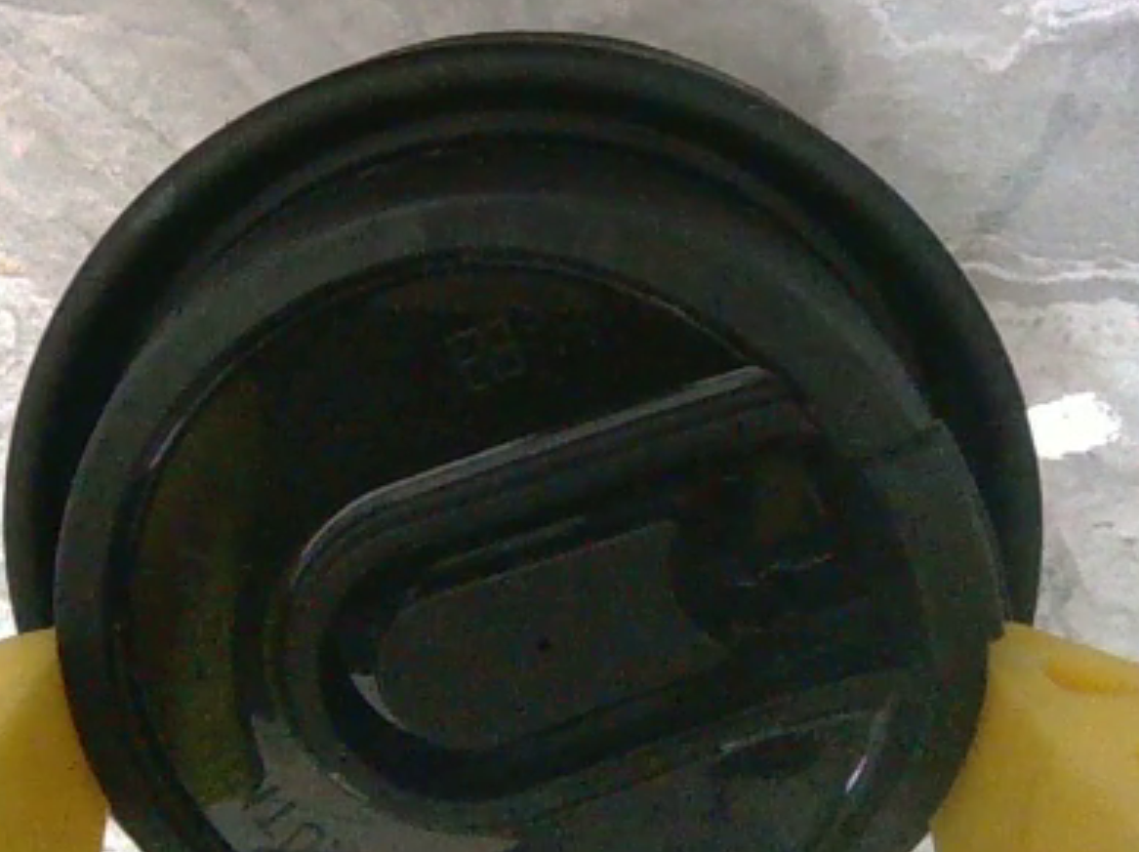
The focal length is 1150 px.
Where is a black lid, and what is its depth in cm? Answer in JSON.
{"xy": [519, 528], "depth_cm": 8.3}
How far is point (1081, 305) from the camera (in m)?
0.14
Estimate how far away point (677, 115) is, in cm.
8.8
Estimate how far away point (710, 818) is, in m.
0.09
